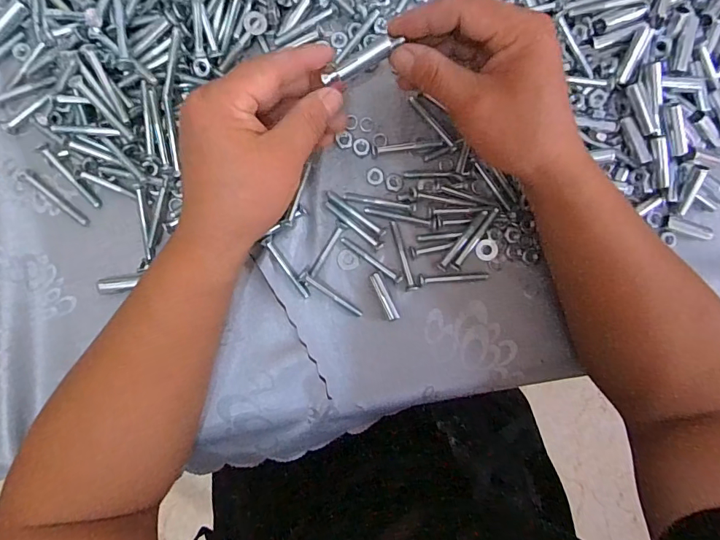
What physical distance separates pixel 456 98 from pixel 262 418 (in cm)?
26.9

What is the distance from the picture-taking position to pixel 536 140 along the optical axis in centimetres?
26.5

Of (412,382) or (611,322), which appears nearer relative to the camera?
(611,322)

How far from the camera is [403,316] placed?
354mm

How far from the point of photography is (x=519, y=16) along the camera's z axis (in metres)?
0.243

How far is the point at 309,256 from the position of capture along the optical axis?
34.9 cm

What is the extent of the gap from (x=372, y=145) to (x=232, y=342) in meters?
0.186

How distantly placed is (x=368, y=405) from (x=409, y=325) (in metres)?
0.071

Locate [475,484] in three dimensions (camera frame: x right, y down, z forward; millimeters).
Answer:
(129, 240, 500)

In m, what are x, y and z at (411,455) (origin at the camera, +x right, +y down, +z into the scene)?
(0.061, 0.218, 0.526)

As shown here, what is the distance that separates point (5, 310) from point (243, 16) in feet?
0.909

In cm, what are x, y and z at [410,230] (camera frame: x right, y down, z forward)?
(4.0, -3.1, 35.5)

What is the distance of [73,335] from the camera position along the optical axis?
13.44 inches

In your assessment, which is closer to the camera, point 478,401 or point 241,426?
point 241,426

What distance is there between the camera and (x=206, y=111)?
0.242 meters

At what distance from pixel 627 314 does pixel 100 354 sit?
1.126 feet

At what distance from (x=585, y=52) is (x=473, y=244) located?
17.2cm

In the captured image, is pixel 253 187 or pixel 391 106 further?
pixel 391 106

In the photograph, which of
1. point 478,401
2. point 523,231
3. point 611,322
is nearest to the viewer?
point 611,322

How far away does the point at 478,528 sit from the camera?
0.478 m

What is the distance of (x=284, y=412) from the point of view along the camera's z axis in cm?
35.2

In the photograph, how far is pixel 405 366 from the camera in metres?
0.356

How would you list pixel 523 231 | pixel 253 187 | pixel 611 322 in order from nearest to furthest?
1. pixel 253 187
2. pixel 611 322
3. pixel 523 231
